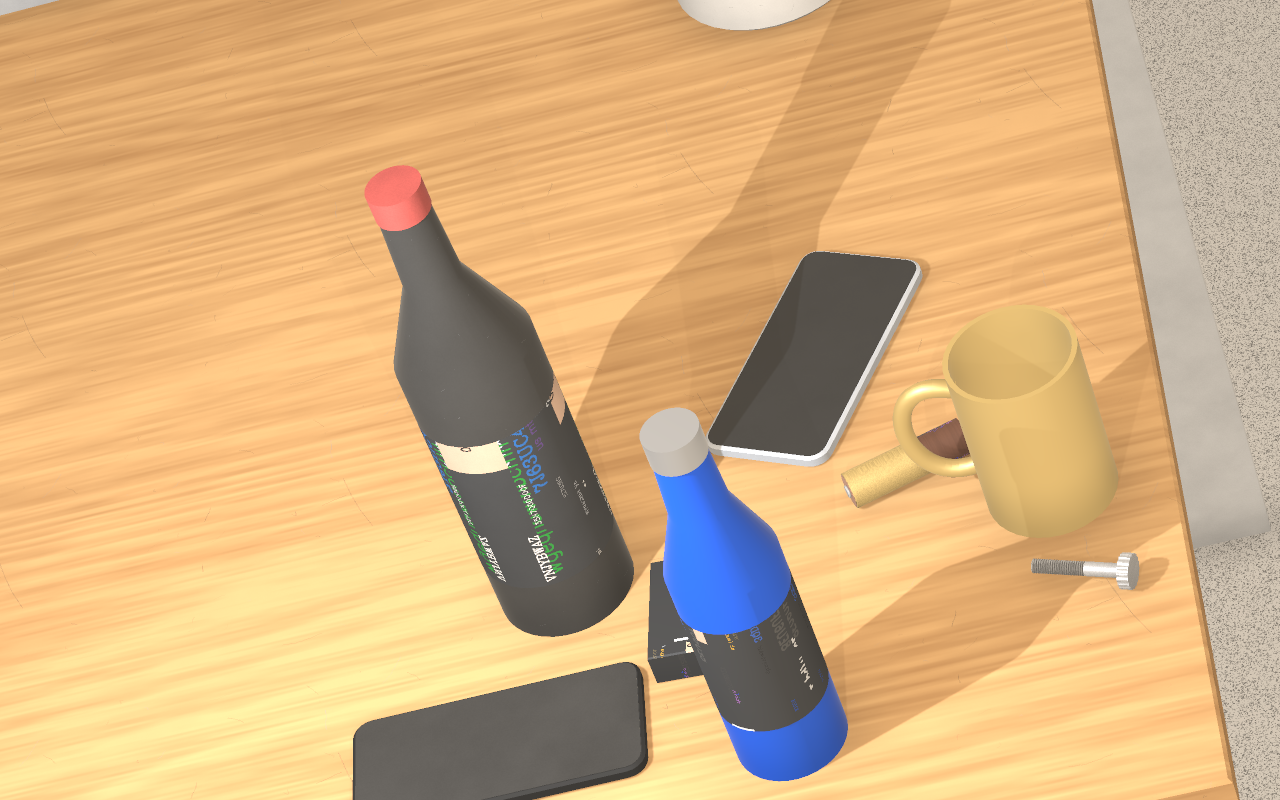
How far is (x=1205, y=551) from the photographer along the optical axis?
10.779ft

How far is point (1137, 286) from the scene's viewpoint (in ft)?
7.869

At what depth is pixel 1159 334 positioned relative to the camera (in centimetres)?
313.7

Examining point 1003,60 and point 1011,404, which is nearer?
point 1011,404

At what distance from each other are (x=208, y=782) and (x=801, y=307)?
1.419 ft

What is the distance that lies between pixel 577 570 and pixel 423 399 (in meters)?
0.148

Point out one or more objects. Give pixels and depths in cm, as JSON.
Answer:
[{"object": "bolt", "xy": [1094, 569], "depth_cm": 224.0}, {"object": "mug", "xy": [1021, 421], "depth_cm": 222.3}]

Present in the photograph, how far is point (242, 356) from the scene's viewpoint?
2575mm

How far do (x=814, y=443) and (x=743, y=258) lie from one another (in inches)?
6.97

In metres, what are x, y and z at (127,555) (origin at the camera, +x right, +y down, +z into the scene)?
(-0.294, 0.089, 2.480)

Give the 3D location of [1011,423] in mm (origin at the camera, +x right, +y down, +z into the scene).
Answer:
(191, 12, 2225)

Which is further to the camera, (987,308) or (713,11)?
(713,11)

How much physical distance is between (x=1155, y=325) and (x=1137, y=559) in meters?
0.907

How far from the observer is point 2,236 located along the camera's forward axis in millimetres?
2724

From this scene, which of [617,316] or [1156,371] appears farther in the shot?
[617,316]

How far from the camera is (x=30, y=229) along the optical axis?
272.1 centimetres

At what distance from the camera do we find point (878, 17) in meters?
2.629

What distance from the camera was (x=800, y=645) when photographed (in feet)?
7.103
